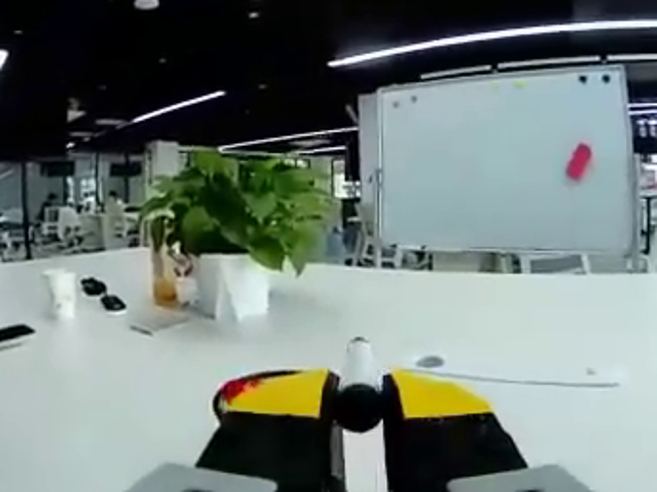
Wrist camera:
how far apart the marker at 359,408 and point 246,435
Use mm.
40 mm
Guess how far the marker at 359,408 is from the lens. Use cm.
10.7 cm
